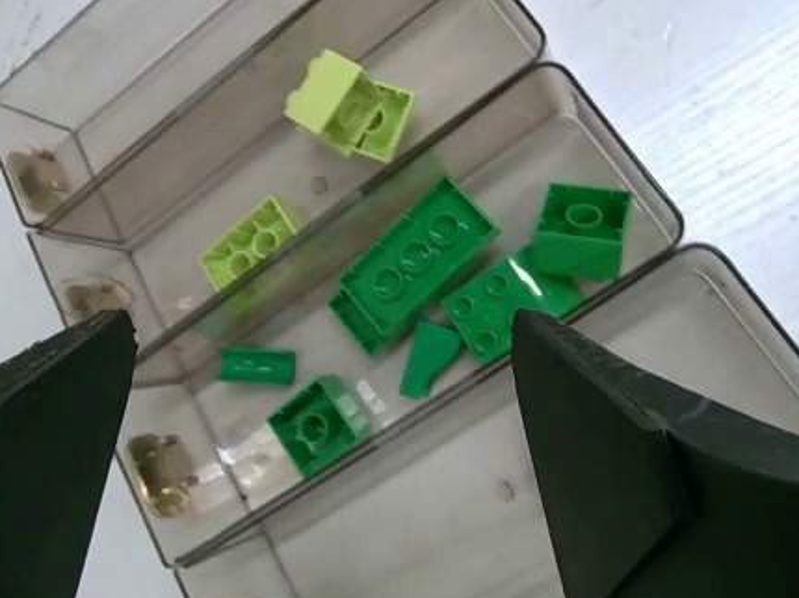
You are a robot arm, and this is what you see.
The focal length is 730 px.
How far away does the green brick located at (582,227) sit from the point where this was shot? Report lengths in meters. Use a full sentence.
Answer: Seen from the camera, the green brick located at (582,227) lies at a depth of 0.267 m.
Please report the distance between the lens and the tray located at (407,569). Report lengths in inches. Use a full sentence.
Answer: Relative to the camera, the tray located at (407,569) sits at a depth of 12.0 in.
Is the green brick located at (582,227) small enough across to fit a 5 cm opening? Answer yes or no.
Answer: Yes
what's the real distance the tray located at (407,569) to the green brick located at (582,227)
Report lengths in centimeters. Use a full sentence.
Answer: Between the tray located at (407,569) and the green brick located at (582,227), the distance is 16.0 cm.
